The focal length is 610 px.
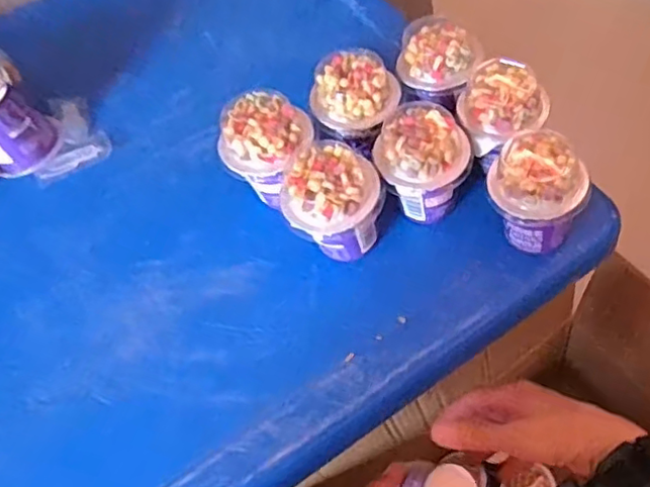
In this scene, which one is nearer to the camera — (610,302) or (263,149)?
(263,149)

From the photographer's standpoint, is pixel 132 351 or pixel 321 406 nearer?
pixel 321 406

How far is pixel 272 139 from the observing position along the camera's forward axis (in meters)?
0.46

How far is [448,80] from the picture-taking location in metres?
0.47

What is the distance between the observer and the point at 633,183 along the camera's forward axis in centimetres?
158.0

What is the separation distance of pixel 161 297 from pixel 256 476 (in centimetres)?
17.6

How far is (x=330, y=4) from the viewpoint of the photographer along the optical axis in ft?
2.14

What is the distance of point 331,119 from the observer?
481 millimetres

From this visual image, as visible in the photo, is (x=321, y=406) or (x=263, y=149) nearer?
(x=321, y=406)

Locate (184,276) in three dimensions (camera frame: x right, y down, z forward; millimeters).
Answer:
(-106, 28, 527)

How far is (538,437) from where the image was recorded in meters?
0.38

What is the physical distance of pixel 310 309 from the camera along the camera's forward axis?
47.3 centimetres

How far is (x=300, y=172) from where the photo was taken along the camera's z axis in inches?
16.93

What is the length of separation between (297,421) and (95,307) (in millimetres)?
201

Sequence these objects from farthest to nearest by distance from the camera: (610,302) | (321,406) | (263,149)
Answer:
(610,302) > (263,149) > (321,406)

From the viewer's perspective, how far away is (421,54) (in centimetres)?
47.6

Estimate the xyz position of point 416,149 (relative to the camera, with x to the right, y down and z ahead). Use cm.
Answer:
(6.6, -6.5, 42.5)

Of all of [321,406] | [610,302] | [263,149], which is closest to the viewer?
[321,406]

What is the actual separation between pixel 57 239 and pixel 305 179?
244mm

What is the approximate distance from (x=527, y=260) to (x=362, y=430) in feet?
0.56

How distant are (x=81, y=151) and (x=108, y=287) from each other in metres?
0.14

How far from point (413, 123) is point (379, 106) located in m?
0.04

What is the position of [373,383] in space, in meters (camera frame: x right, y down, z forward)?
(0.035, 0.097, 0.418)
